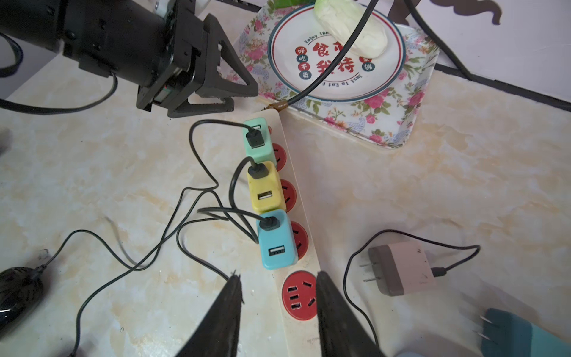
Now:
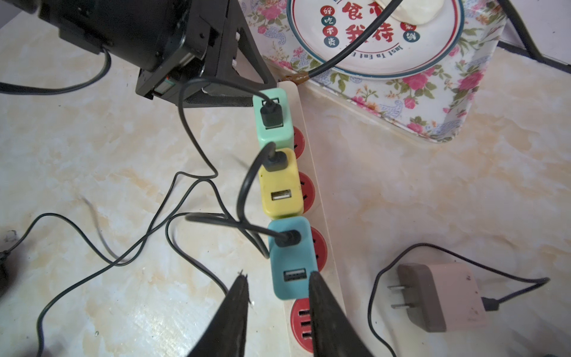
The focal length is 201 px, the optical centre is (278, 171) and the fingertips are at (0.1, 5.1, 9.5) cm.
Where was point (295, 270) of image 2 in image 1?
[277, 247]
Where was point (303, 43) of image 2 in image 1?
[281, 78]
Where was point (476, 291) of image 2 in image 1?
[425, 260]
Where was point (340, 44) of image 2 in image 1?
[312, 76]
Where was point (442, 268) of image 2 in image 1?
[399, 245]
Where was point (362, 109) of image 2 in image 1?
[332, 126]
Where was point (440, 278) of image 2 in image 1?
[397, 253]
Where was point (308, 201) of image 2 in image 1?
[291, 202]
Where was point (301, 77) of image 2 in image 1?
[282, 104]
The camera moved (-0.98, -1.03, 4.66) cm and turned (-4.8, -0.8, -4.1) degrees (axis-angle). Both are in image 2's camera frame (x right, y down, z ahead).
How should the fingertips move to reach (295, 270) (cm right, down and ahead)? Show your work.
Same point in image 1: (277, 247)
Lens distortion: small
Corrected for the turn = (277, 247) rotated by (4.8, 0.8, 4.1) degrees = (275, 228)
Disparity in y = 228 - 270 = -42 px
Pixels from centre = 228 - 171 = 57 px
Depth = (focal length · move down - pixels from centre · move ahead) / disparity = (201 · (-1.03) - 57 · 4.66) / (-42) = (-207.03 - 265.62) / (-42) = -472.65 / (-42) = 11.3 cm
Right of the camera ≈ 1.0 cm
Down from the camera ≈ 5.2 cm
From the fingertips = (right, down, depth) - fingertips = (1.0, 5.2, 11.3) - (0.1, 5.1, 9.5) = (0.9, 0.1, 1.8) cm
Is that point where the fingertips would close? no
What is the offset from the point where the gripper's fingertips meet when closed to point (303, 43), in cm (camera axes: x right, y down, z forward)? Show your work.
Same point in image 1: (281, 78)
Lens distortion: small
Corrected for the turn = (281, 78) rotated by (4.8, 0.8, 4.1) degrees = (292, 57)
Disparity in y = 57 - 43 = 14 px
Pixels from centre = 57 - 171 = -114 px
Depth = (focal length · move down - pixels from centre · move ahead) / disparity = (201 · (-1.03) - (-114) · 4.66) / 14 = (-207.03 - (-531.24)) / 14 = 324.21 / 14 = 23.2 cm
Right of the camera ≈ 2.9 cm
Down from the camera ≈ -13.9 cm
From the fingertips = (right, down, depth) - fingertips = (2.9, -13.9, 23.2) - (0.1, 5.1, 9.5) = (2.8, -19.0, 13.7) cm
Is that point where the fingertips would close? no
